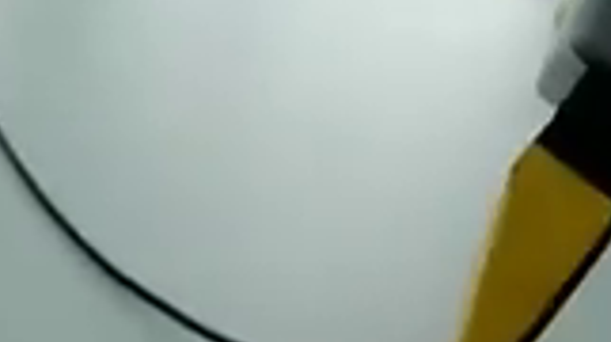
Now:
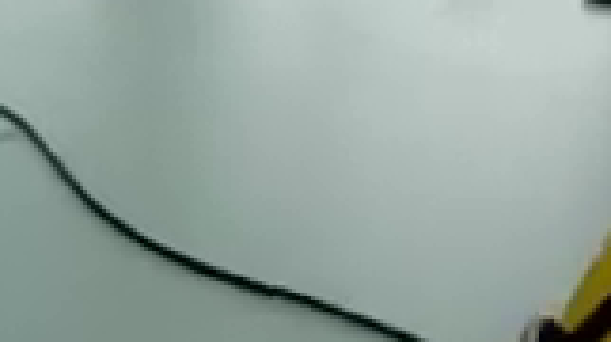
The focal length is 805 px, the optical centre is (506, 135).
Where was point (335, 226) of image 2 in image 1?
[244, 174]
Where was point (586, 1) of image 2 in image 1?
out of view
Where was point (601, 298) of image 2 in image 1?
moved
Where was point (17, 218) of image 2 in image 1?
out of view
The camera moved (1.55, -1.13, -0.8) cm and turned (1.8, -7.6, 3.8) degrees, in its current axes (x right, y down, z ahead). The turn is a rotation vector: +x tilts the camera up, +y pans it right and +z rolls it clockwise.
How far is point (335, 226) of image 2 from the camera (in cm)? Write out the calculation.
Match in image 1: (244, 174)
Lens distortion: too large to triangulate
Depth ≈ 56.2 cm
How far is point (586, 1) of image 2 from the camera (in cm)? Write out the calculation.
Match in image 1: out of view, so can't triangulate
Depth ≈ 141.2 cm
